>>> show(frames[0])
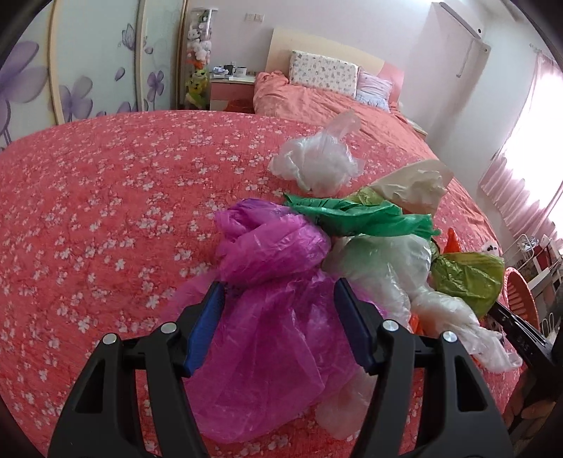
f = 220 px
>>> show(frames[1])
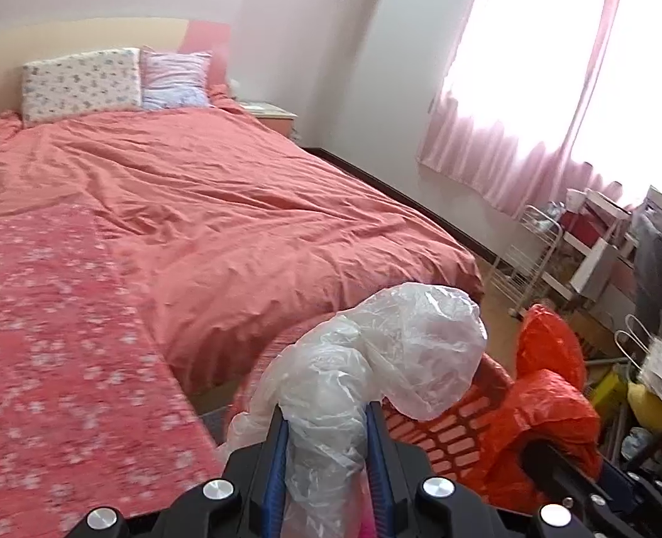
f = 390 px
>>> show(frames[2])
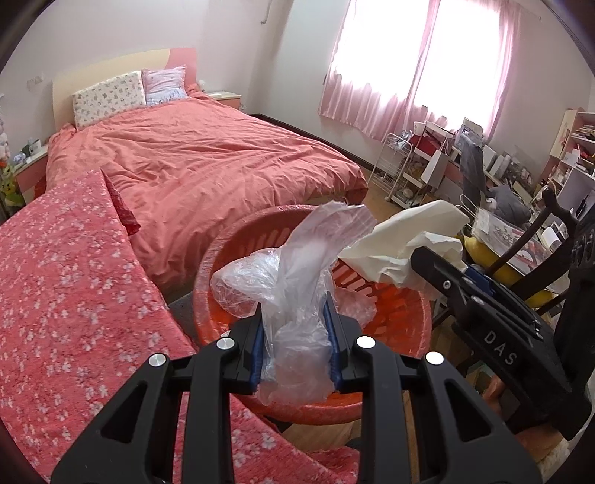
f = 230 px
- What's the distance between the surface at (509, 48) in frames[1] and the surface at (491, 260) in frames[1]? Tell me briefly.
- I'd say 142.8 cm.
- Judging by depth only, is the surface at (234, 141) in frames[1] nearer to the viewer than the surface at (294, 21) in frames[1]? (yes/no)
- yes
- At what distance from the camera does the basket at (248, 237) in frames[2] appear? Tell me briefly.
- Roughly 29.7 cm from the viewpoint.
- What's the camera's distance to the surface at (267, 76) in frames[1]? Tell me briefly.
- Around 262.9 cm.
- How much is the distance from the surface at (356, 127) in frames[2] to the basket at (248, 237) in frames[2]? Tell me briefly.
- Around 230.6 cm, point to point.
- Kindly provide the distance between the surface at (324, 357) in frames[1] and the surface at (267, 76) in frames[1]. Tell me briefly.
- Roughly 294.8 cm in a straight line.
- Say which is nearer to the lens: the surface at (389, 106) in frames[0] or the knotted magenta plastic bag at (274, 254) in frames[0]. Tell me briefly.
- The closer one is the knotted magenta plastic bag at (274, 254) in frames[0].
